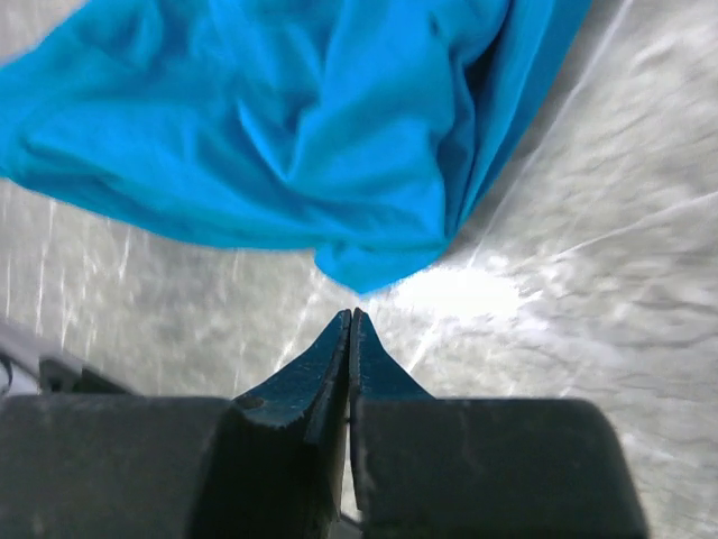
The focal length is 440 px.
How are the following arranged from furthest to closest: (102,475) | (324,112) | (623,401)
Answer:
(623,401) → (324,112) → (102,475)

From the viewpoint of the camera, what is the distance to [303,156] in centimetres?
19.6

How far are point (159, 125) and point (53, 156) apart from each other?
0.06 meters

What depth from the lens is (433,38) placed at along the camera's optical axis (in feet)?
0.56

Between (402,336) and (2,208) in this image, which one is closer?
(402,336)

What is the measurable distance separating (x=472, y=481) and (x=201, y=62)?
25.5cm

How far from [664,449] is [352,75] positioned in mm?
221

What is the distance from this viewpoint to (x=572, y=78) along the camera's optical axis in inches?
7.80

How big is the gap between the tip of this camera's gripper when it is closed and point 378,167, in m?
0.07

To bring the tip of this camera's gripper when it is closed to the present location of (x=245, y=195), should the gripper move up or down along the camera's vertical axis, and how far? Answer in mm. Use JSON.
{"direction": "up", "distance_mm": 53}

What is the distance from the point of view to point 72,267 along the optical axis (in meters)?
0.47

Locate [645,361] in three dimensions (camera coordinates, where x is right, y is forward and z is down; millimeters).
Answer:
(128, 202, 43)

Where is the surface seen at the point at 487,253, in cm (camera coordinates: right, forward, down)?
(6.3, 23.2, -0.7)

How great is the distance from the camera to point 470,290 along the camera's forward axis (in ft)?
0.79

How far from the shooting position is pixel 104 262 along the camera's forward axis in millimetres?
431

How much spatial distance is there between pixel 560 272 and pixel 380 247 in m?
0.09

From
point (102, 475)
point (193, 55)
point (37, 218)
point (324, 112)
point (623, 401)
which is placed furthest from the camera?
point (37, 218)

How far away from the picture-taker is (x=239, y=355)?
0.35 m

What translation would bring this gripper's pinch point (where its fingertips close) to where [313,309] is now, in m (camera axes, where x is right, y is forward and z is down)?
(-0.032, 0.151, 0.010)

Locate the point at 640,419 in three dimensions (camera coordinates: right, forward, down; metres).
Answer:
(0.129, 0.207, 0.072)

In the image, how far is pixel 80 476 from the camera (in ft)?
0.10

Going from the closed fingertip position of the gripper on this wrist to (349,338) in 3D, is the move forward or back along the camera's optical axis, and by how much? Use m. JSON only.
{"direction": "back", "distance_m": 0.034}

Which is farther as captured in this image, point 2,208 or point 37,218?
point 2,208

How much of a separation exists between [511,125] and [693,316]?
0.12 metres

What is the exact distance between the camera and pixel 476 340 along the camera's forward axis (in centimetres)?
24.3

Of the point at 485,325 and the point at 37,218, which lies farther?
the point at 37,218
